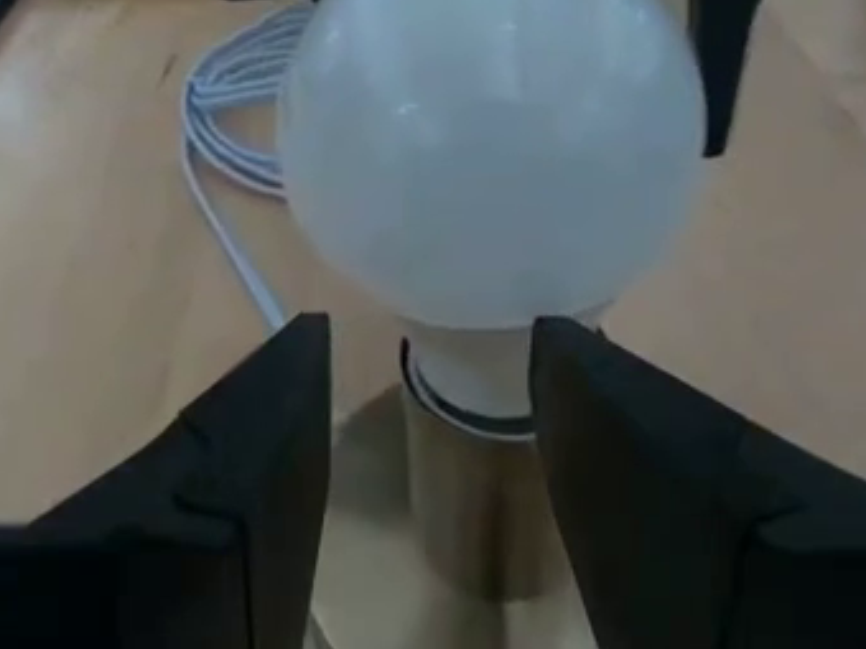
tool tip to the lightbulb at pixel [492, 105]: 3 cm
